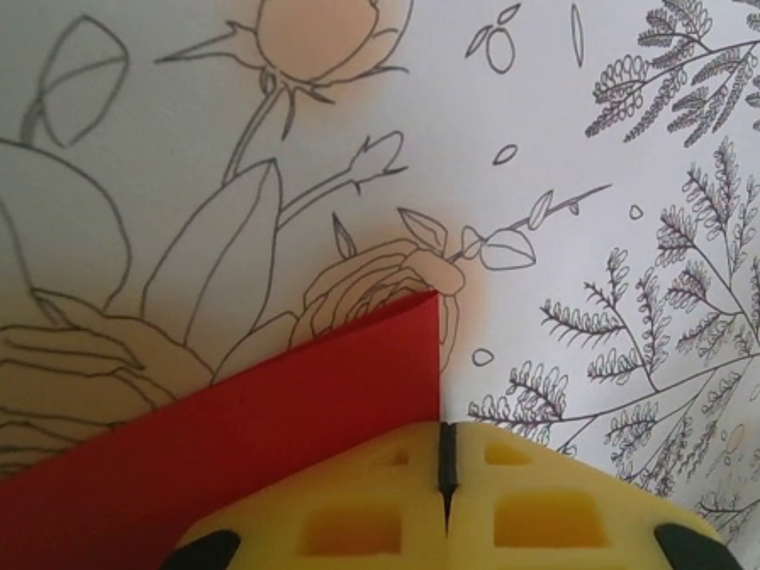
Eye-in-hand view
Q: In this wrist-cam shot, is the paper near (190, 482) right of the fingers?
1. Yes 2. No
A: 2. No
